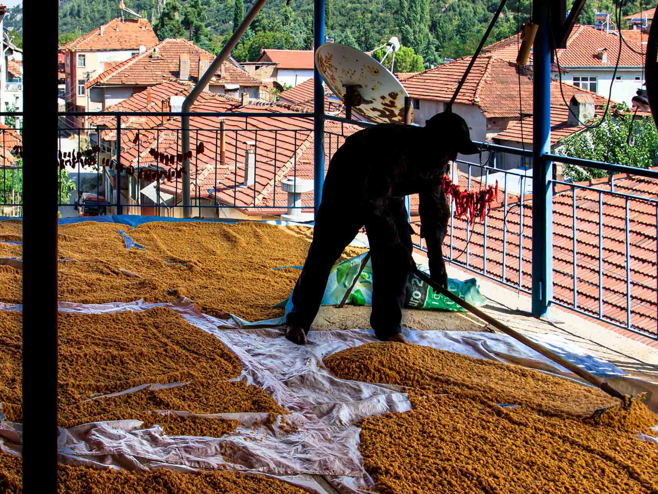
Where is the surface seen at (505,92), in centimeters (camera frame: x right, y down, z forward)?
(654, -570, 2774)

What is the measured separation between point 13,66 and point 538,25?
193 ft

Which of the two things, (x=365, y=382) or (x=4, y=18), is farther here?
(x=4, y=18)

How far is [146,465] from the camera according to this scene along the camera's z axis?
8.01 ft

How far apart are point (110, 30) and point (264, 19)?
15856 mm

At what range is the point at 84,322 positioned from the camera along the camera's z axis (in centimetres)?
385

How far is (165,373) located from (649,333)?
2.45 m

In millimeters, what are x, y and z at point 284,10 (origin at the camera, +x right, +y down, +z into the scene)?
(-3671, -19490, 61761)

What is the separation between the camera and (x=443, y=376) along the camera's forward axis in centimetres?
331

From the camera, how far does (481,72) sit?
1046 inches

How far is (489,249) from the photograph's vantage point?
241 inches

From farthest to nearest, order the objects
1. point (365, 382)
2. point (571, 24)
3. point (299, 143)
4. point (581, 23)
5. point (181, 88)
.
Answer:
point (581, 23)
point (181, 88)
point (299, 143)
point (571, 24)
point (365, 382)

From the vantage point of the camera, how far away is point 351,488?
7.82 ft

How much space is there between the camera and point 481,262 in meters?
6.01

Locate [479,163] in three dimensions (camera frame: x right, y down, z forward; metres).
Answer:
(0.97, -0.54, 4.83)

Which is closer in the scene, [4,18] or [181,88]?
[181,88]

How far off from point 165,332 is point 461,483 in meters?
1.91

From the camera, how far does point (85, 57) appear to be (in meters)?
49.9

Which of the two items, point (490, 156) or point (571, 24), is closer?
point (571, 24)

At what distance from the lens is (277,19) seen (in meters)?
64.7

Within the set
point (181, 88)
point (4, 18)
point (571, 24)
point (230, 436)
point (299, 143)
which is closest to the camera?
point (230, 436)

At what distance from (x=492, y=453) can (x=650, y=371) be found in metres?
1.28

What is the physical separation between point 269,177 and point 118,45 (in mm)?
40630
